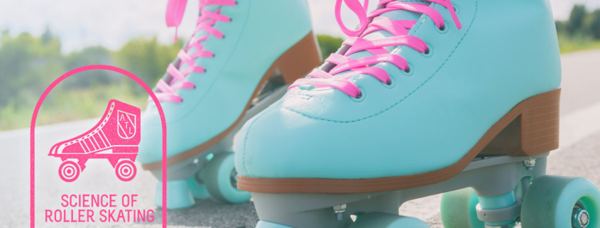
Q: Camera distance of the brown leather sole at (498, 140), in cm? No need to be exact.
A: 68 centimetres
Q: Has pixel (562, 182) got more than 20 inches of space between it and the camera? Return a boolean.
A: True
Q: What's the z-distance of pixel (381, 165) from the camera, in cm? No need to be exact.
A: 60 centimetres
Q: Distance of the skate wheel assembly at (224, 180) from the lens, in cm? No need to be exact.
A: 90 centimetres
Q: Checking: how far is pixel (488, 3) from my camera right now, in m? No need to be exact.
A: 0.65 metres
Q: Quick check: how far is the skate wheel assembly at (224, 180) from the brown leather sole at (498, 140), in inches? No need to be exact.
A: 13 inches
